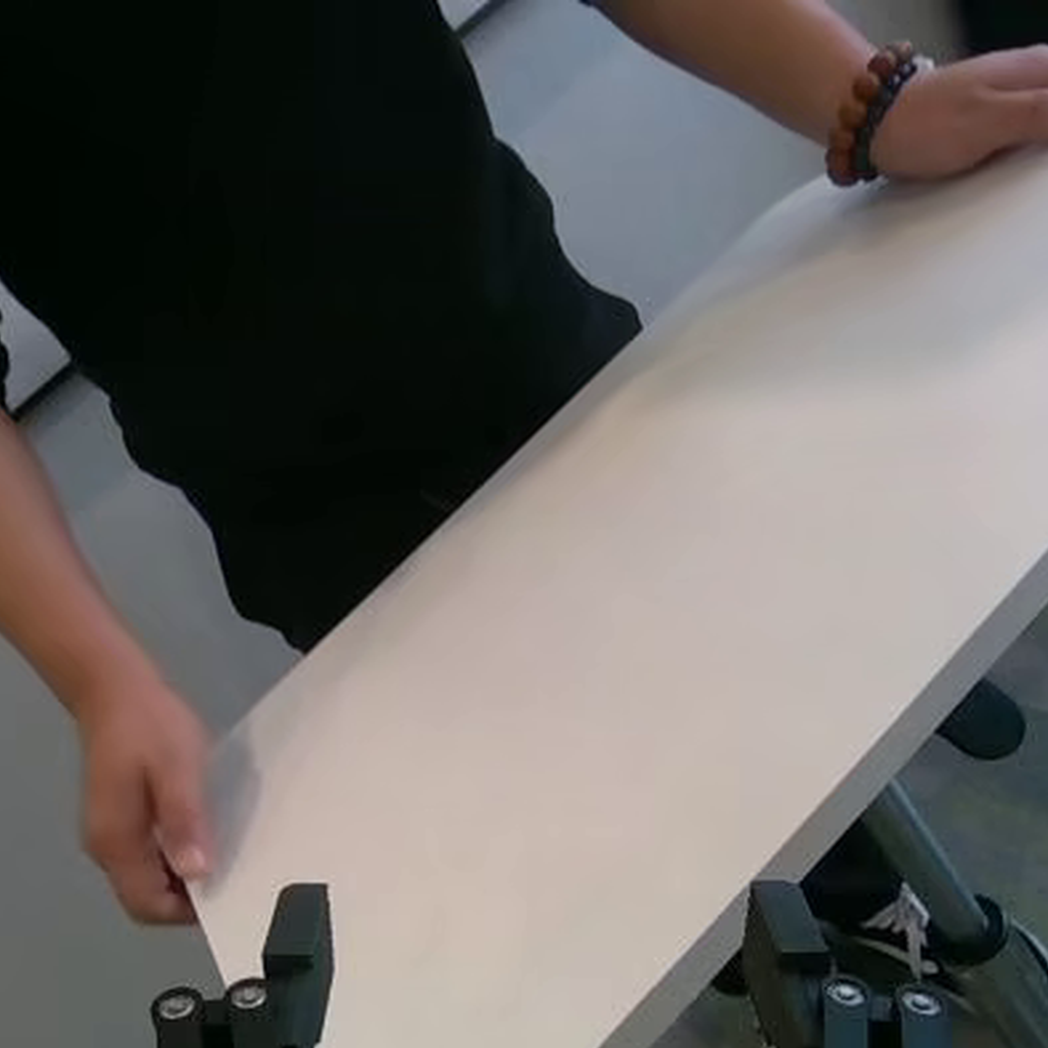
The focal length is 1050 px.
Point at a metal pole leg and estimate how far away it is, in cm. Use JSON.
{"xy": [1006, 985], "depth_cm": 64.7}
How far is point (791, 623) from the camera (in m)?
0.371
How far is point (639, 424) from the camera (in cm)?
60.8
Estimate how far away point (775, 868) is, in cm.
29.5
